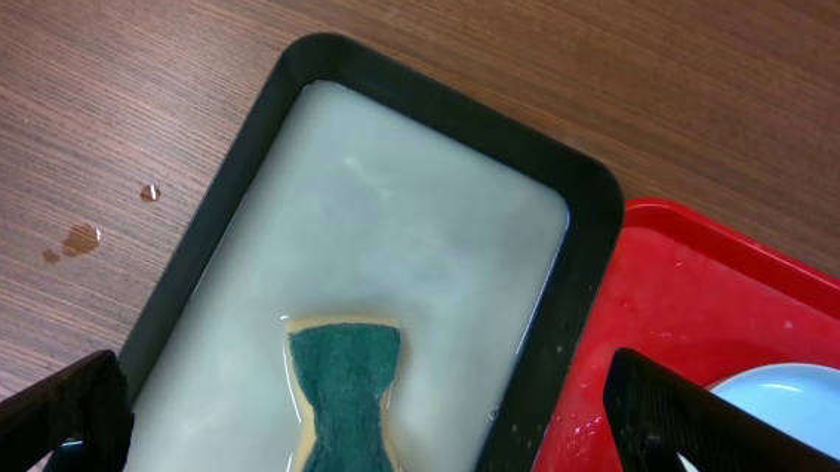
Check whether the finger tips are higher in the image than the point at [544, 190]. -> no
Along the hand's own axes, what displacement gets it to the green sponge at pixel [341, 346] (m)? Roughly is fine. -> left: 0.01, down: 0.08 and forward: 0.10
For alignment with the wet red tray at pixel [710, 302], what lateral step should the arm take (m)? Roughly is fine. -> right: 0.20
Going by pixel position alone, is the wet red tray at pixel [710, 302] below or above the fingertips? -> above
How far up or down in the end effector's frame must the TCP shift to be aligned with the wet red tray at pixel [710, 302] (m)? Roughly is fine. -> down: 0.10
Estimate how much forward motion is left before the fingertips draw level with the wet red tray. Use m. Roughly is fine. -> 0.15
